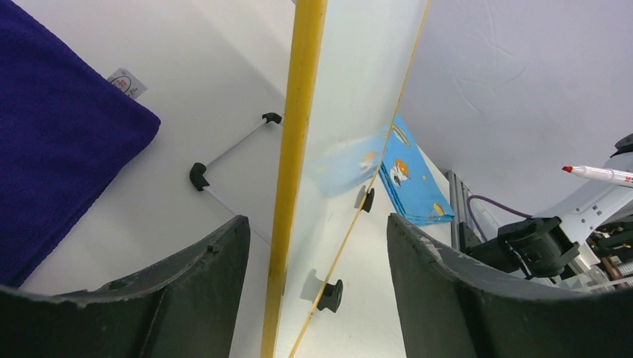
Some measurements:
The estimated depth of the spot at pixel (x=567, y=161) from the camera is 0.74 m.
The estimated depth of the spot at pixel (x=117, y=87) from the camera is 0.25 m.
The estimated depth of the spot at pixel (x=214, y=135) from the camera is 0.31 m.
The estimated depth of the spot at pixel (x=78, y=192) from the camera is 0.20 m.
The estimated depth of the spot at pixel (x=195, y=20) from the camera is 0.40 m.
The estimated depth of the spot at pixel (x=8, y=153) from the camera is 0.18 m.
